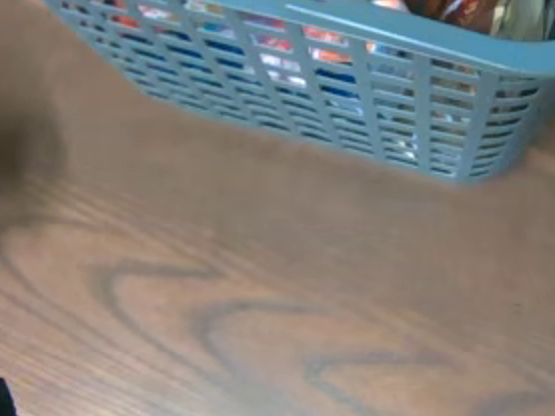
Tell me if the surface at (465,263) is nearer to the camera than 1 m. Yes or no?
yes
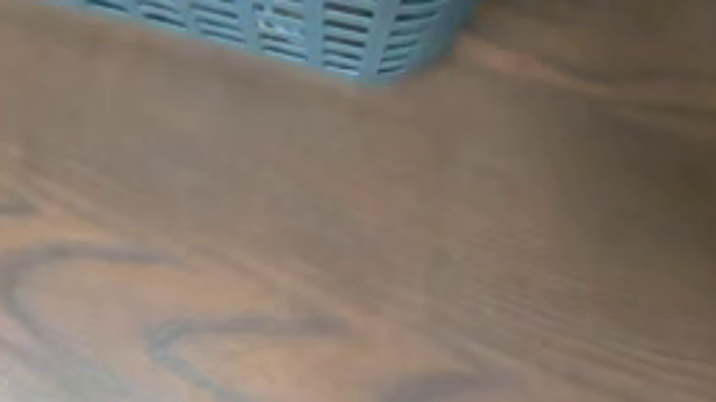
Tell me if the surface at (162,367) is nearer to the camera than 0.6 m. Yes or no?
yes
